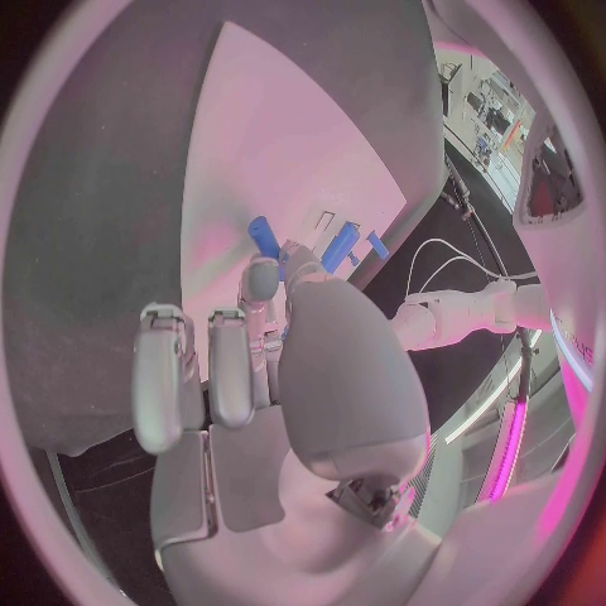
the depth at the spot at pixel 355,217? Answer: 21 centimetres
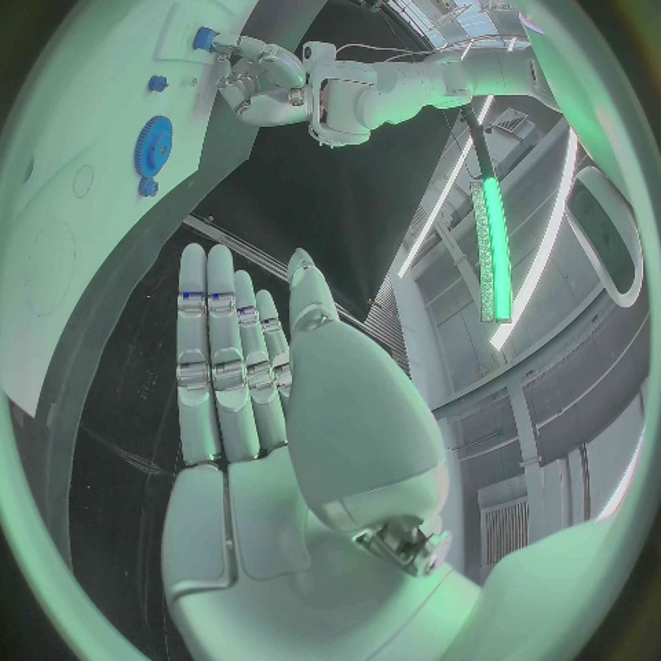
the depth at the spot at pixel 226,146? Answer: 33 centimetres
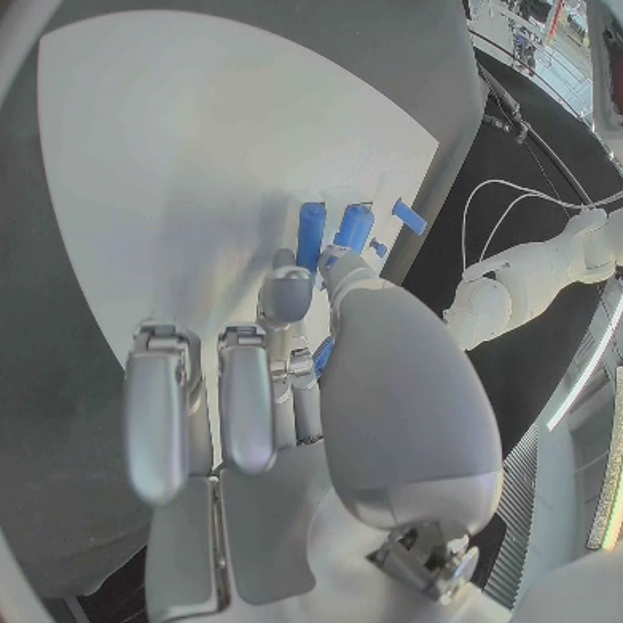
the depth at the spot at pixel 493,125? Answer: 42 centimetres
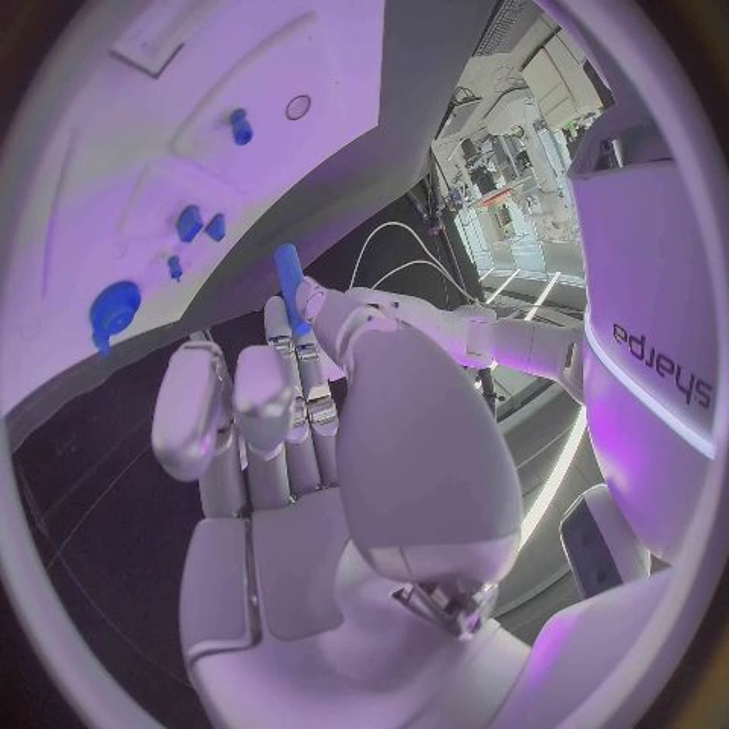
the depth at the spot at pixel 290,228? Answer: 33 centimetres
